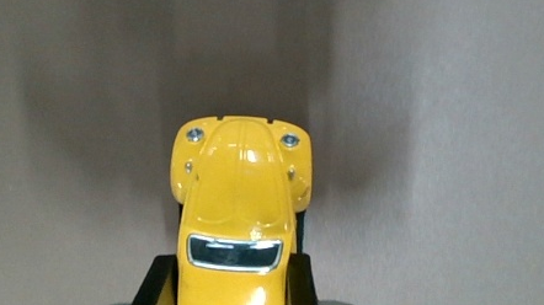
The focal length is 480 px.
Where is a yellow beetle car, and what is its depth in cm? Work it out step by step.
Location: (240, 169)
Opposite edges: (177, 255), (289, 255)
Apparent size = 289 - 177 = 112 px
Real size: about 3.3 cm
Distance = focal length * real size / apparent size = 480 * 3.3 / 112 = 14.1 cm
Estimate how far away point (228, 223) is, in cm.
13.9
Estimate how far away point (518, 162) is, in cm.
16.7
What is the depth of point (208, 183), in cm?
14.2
